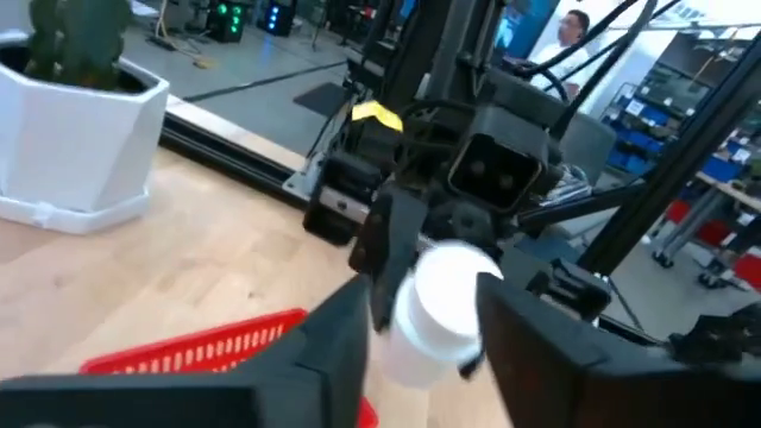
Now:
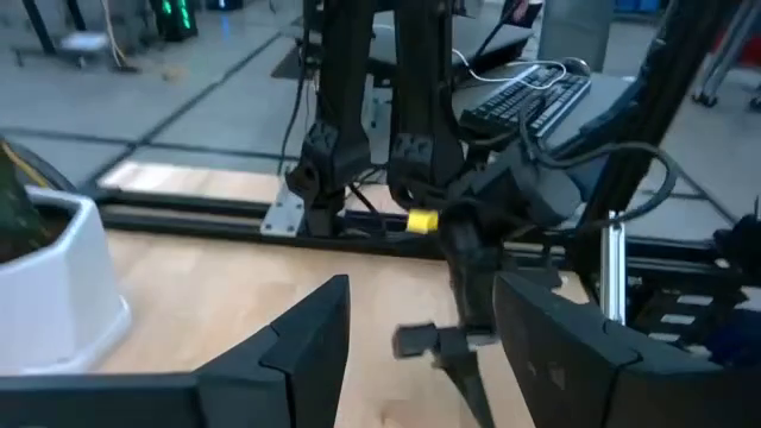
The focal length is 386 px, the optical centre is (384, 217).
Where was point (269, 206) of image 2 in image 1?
[293, 172]
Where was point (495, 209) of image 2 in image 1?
moved
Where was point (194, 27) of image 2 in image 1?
[239, 35]
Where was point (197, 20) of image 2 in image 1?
[244, 31]
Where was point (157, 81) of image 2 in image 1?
[188, 63]
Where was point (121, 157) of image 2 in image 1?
hidden
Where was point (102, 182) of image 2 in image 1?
hidden
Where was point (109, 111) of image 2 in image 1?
hidden
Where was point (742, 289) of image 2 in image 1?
hidden
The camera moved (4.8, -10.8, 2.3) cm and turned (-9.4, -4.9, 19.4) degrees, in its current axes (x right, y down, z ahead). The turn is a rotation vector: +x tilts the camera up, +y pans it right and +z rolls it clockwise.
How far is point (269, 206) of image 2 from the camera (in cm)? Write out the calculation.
In image 1: (293, 172)
Lens distortion: small
Without the rotation = (293, 172) rotated by (9.4, 4.9, -19.4) degrees = (304, 137)
Shift in y = 137 - 206 = -69 px
Pixels from centre = 137 - 217 = -80 px
Depth = (focal length * move down - pixels from centre * move ahead) / shift = (386 * (-10.8) - (-80) * 2.3) / (-69) = (-4168.8 - (-184)) / (-69) = -3984.8 / (-69) = 57.8 cm
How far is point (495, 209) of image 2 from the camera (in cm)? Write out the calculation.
In image 1: it moved, so can't triangulate
Estimated depth ~ 32.4 cm
